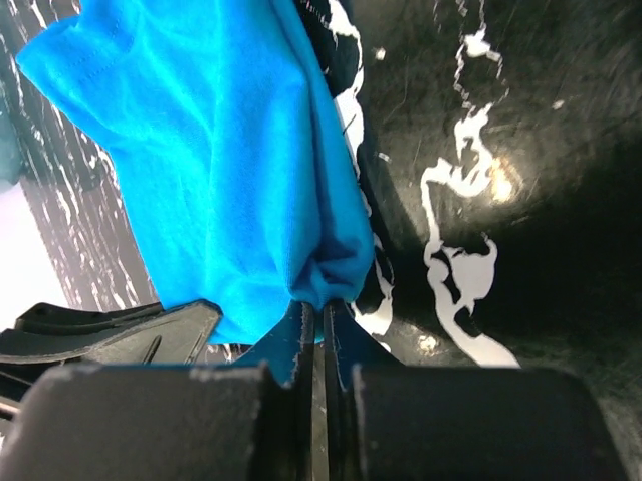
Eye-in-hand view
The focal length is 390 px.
Input: Estimate the distance between the camera and the spot at pixel [61, 361]. (Unit: centimetres) Just the number.
Output: 20.6
Input: Estimate the distance between the camera and the blue t-shirt near [200, 151]. (Unit: centimetres) Just the number.
Output: 16.8
Input: Estimate the distance between the camera and the spot at pixel [606, 365]. (Unit: centimetres) Just the number.
Output: 9.4
Input: Estimate the distance between the camera and the spot at pixel [389, 305]. (Unit: centimetres) Just the number.
Output: 13.9
Input: Estimate the distance between the camera and the spot at pixel [424, 151]. (Unit: centimetres) Just the number.
Output: 11.2
Input: Estimate the distance between the camera and the spot at pixel [229, 63]. (Unit: centimetres) Just the number.
Output: 13.0
Input: Check: the spot at pixel [49, 87] nearer than 10 cm to camera? (yes/no)
Output: No
